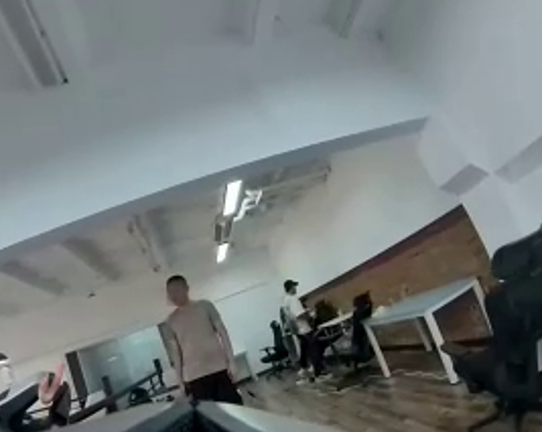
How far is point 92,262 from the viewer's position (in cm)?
547.6

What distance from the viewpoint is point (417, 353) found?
12.377 feet

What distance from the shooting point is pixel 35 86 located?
1926mm

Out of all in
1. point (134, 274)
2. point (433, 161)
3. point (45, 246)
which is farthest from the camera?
point (134, 274)

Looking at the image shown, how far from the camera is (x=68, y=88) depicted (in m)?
2.049

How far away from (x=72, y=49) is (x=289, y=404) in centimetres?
476.2

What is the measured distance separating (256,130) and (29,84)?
1917 mm

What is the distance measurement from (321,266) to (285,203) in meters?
1.376

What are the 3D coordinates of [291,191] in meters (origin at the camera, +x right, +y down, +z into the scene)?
(0.325, -0.388, 4.970)

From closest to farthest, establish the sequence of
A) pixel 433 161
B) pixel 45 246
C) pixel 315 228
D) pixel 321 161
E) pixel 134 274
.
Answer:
pixel 45 246 → pixel 433 161 → pixel 321 161 → pixel 315 228 → pixel 134 274

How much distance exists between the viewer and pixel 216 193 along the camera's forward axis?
509.8 cm

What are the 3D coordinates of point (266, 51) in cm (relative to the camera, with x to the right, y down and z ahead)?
(0.7, -139.2, 252.5)

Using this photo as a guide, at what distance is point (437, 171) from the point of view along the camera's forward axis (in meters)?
2.675

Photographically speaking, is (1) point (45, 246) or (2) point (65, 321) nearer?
(1) point (45, 246)

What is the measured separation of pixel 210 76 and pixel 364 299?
297.7cm

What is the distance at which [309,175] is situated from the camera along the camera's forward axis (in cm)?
456.8

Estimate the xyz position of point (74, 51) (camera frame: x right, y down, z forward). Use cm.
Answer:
(-140.3, -130.7, 190.9)

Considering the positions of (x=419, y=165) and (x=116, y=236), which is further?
(x=116, y=236)

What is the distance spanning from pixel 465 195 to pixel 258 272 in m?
5.157

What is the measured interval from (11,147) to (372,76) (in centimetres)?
298.7

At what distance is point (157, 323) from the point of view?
21.021ft

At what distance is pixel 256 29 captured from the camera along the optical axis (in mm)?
2387

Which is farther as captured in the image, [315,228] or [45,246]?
[315,228]
